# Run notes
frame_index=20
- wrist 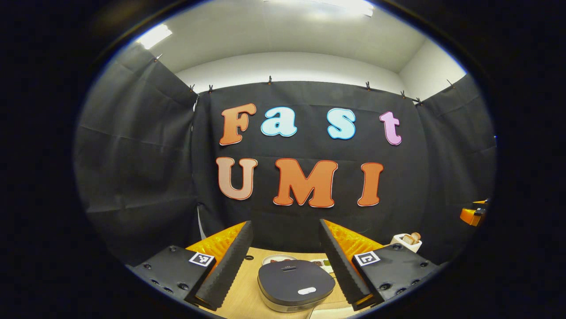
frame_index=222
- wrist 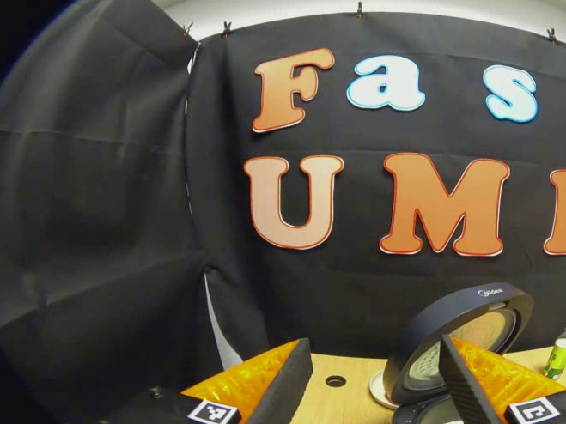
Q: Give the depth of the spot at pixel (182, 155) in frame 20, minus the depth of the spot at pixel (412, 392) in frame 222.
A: 57.7 cm
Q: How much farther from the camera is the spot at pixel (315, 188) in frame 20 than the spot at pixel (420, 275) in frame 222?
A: 11.0 cm
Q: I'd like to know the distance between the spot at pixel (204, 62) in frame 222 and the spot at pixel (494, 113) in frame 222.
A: around 109.0 cm
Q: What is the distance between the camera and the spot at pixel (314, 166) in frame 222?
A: around 81.2 cm
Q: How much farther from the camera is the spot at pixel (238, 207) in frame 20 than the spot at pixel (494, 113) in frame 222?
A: 31.0 cm
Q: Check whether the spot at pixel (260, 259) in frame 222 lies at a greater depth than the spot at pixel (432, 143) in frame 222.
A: yes
